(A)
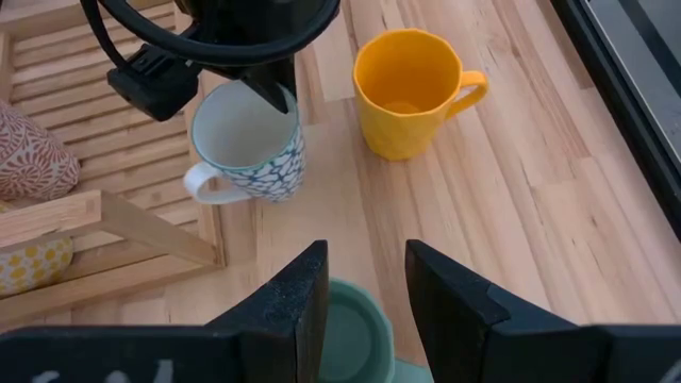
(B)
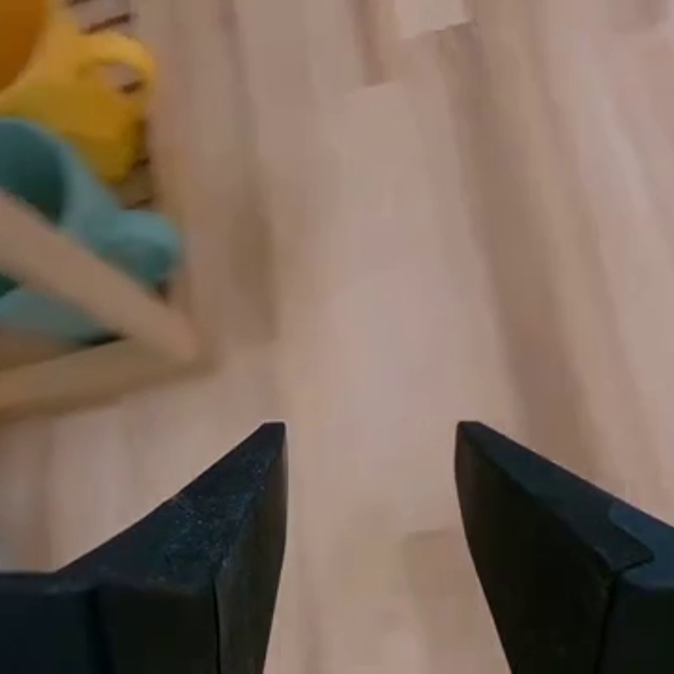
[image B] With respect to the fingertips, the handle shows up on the left side of the frame.
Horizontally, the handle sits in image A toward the left.
